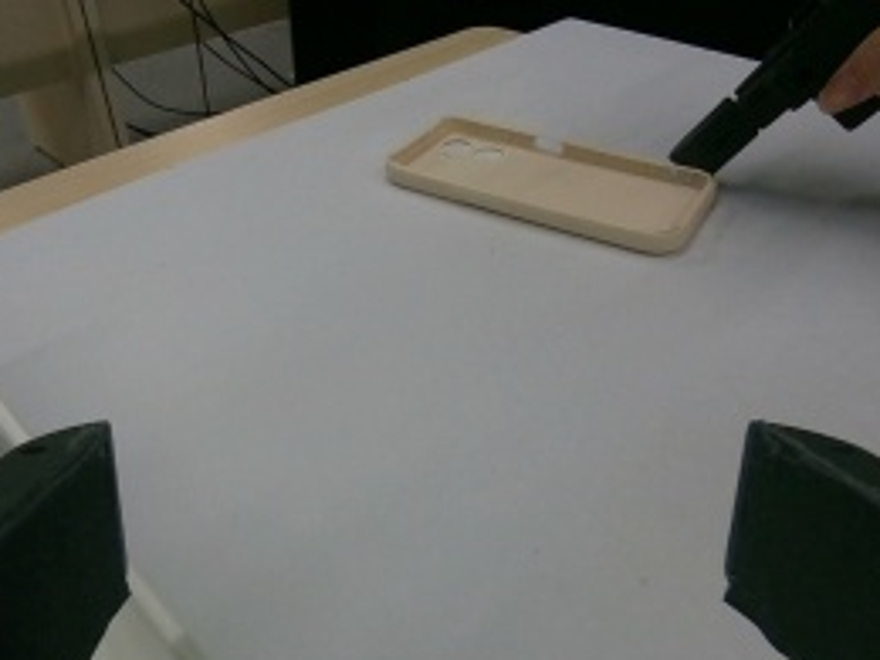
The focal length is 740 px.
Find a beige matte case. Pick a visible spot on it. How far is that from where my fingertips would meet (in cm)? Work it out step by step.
Where the fingertips would meet: pixel (430, 455), depth ≈ 11.4 cm
Beige matte case: pixel (614, 198), depth ≈ 39.5 cm
Ahead = object depth − fingertip depth = 39.5 − 11.4 = 28.1 cm
Right of the fingertips ≈ 12.3 cm
Down from the fingertips ≈ -12.0 cm
Distance = √(ahead² + right² + down²) = √(28.1² + 12.3² + (-12.0)²) = 32.9 cm
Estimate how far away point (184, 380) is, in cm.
30.0
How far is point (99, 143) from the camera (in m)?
1.698
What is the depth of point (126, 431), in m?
0.279
